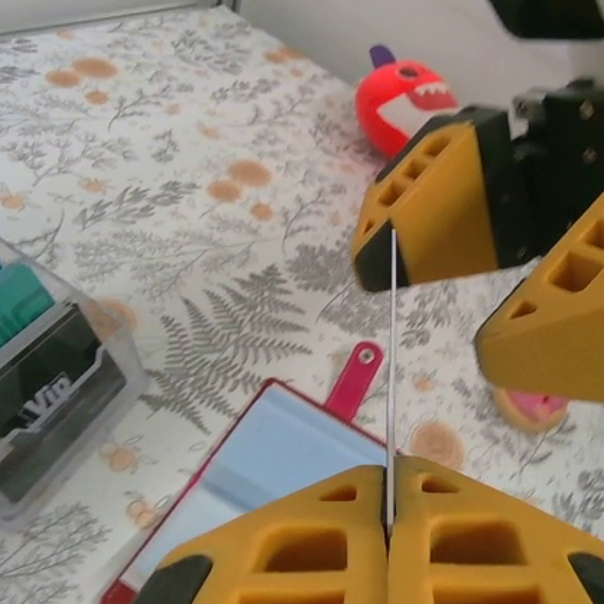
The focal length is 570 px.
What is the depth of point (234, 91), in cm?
62.9
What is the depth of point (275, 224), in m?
0.49
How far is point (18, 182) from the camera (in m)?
0.43
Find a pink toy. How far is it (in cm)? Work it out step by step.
Location: (400, 94)
Opposite edges: (359, 120), (429, 68)
Apparent size = √((429 − 359)² + (120 − 68)²) = 87 px
Physical size ≈ 9.3 cm
Distance = focal length × physical size / apparent size = 570 × 9.3 / 87 = 60.9 cm
